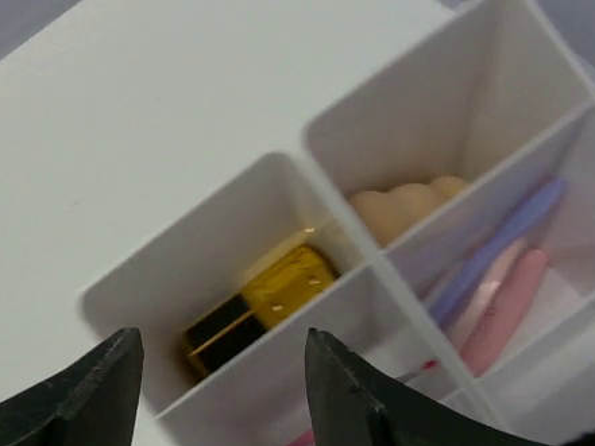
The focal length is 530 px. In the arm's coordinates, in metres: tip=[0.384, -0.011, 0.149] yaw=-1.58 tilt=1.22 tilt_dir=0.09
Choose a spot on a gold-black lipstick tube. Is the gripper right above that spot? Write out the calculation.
Gold-black lipstick tube: at (261, 305)
Going straight down, the gripper lands at: (258, 369)
Gap right in the image ~ -0.007 m
Gap up in the image ~ 0.036 m
Image right, in the arm's axes = (cos(yaw), sin(yaw)) = (cos(-1.58), sin(-1.58)) = (-0.009, -1.000)
Image up, in the arm's axes = (-sin(yaw), cos(yaw)) = (1.000, -0.009)
Move = gap right * image right + gap up * image up = -0.007 * (-0.009, -1.000) + 0.036 * (1.000, -0.009) = (0.036, 0.007) m
Target = tip + move = (0.384, -0.011) + (0.036, 0.007) = (0.420, -0.004) m
Distance to move = sqrt(0.036**2 + 0.007**2) = 0.037 m
Lined up (within 0.02 m)? 0.037 >= 0.02, so no
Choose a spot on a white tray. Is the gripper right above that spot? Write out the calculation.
White tray: at (443, 74)
Going straight down, the gripper lands at: (258, 369)
Gap right in the image ~ 0.077 m
Gap up in the image ~ 0.109 m
Image right, in the arm's axes = (cos(yaw), sin(yaw)) = (cos(-1.58), sin(-1.58)) = (-0.009, -1.000)
Image up, in the arm's axes = (-sin(yaw), cos(yaw)) = (1.000, -0.009)
Move = gap right * image right + gap up * image up = 0.077 * (-0.009, -1.000) + 0.109 * (1.000, -0.009) = (0.108, -0.078) m
Target = tip + move = (0.384, -0.011) + (0.108, -0.078) = (0.492, -0.089) m
Distance to move = sqrt(0.108**2 + (-0.078)**2) = 0.133 m
Lined up (within 0.02 m)? 0.133 >= 0.02, so no
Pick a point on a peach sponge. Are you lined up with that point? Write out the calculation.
Peach sponge: at (408, 205)
Going straight down, the gripper lands at: (258, 369)
Gap right in the image ~ 0.061 m
Gap up in the image ~ 0.073 m
Image right, in the arm's axes = (cos(yaw), sin(yaw)) = (cos(-1.58), sin(-1.58)) = (-0.009, -1.000)
Image up, in the arm's axes = (-sin(yaw), cos(yaw)) = (1.000, -0.009)
Move = gap right * image right + gap up * image up = 0.061 * (-0.009, -1.000) + 0.073 * (1.000, -0.009) = (0.072, -0.062) m
Target = tip + move = (0.384, -0.011) + (0.072, -0.062) = (0.456, -0.073) m
Distance to move = sqrt(0.072**2 + (-0.062)**2) = 0.095 m
Lined up (within 0.02 m)? 0.095 >= 0.02, so no
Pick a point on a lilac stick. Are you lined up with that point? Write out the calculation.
Lilac stick: at (497, 249)
Going straight down, the gripper lands at: (258, 369)
Gap right in the image ~ 0.098 m
Gap up in the image ~ 0.057 m
Image right, in the arm's axes = (cos(yaw), sin(yaw)) = (cos(-1.58), sin(-1.58)) = (-0.009, -1.000)
Image up, in the arm's axes = (-sin(yaw), cos(yaw)) = (1.000, -0.009)
Move = gap right * image right + gap up * image up = 0.098 * (-0.009, -1.000) + 0.057 * (1.000, -0.009) = (0.056, -0.099) m
Target = tip + move = (0.384, -0.011) + (0.056, -0.099) = (0.440, -0.110) m
Distance to move = sqrt(0.056**2 + (-0.099)**2) = 0.114 m
Lined up (within 0.02 m)? 0.114 >= 0.02, so no
